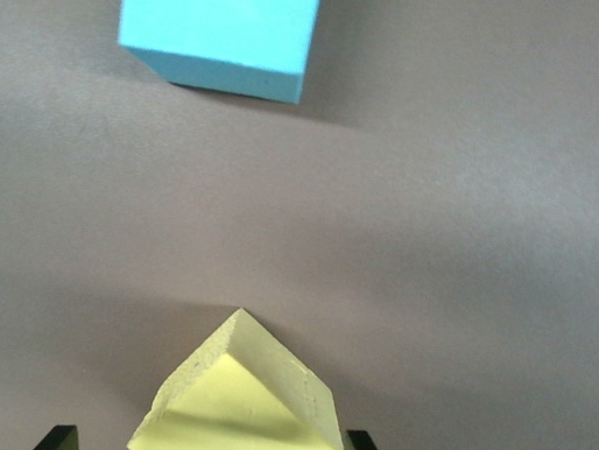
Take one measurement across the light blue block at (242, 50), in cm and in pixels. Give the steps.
True size ≈ 5.8 cm
Endpoints: (128, 50), (308, 50)
Size in the image = 308 - 128 = 180 px
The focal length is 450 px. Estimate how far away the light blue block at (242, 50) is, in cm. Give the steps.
Distance from the camera = focal length × true size / size in the image = 450 × 5.8 / 180 = 14.5 cm
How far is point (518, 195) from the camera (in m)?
0.196
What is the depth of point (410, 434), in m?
0.227
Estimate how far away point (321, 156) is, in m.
0.200
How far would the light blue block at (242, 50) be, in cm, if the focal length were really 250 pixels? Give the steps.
Distance from the camera = focal length × true size / size in the image = 250 × 5.8 / 180 = 8.1 cm
